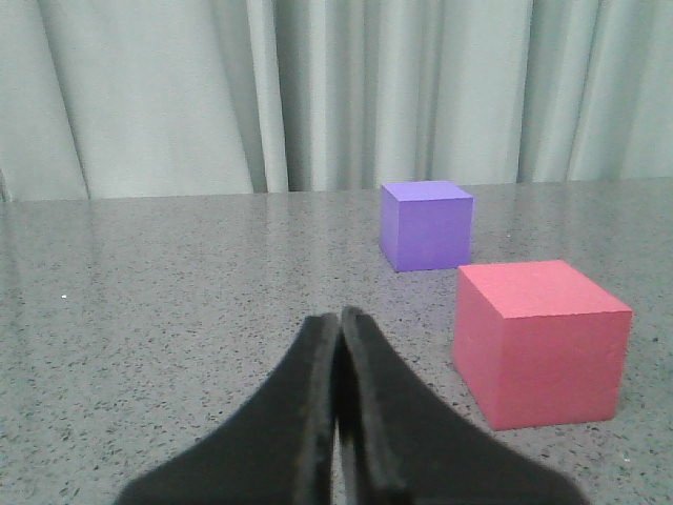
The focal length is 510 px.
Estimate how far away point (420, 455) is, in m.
0.064
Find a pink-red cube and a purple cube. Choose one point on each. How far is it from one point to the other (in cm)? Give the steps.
Pink-red cube: pixel (541, 334), depth: about 22.7 cm
Purple cube: pixel (426, 215), depth: about 40.1 cm
Difference in the image plane: about 6.0 cm
Depth difference = 40.1 - 22.7 = 17.4 cm
Total distance = sqrt(difference in the image plane^2 + depth difference^2) = sqrt(6.0^2 + 17.4^2) = 18.4 cm
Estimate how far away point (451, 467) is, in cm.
6.1
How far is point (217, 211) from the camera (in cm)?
57.7
